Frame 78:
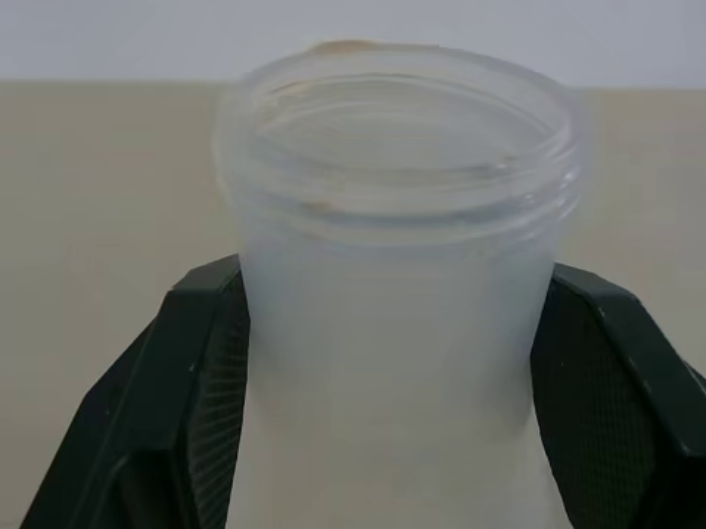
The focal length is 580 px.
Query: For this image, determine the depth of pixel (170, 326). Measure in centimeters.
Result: 6.7
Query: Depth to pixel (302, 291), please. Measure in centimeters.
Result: 7.4
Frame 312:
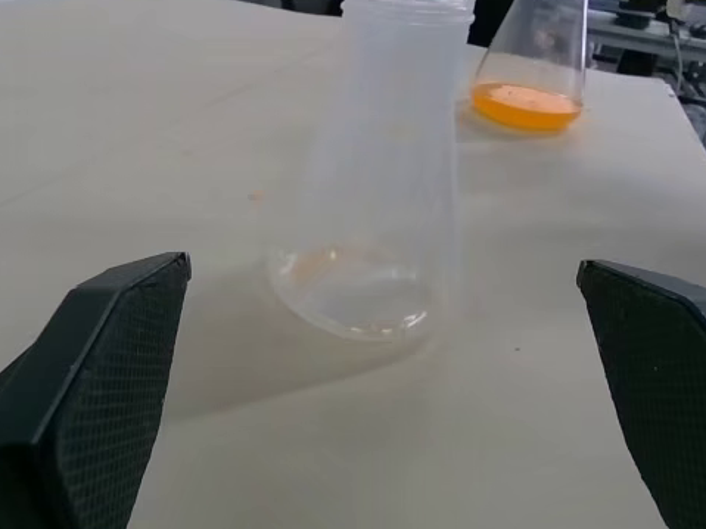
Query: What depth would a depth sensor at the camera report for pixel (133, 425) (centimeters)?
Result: 7.6
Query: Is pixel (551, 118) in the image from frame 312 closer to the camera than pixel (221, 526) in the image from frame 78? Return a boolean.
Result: false
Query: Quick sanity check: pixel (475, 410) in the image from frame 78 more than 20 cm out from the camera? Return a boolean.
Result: false
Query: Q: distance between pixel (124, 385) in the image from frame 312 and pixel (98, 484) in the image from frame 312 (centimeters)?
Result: 1.2
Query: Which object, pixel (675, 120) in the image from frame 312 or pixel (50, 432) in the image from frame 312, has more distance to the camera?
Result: pixel (675, 120) in the image from frame 312
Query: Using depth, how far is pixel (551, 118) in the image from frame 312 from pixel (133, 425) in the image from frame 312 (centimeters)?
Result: 44.2
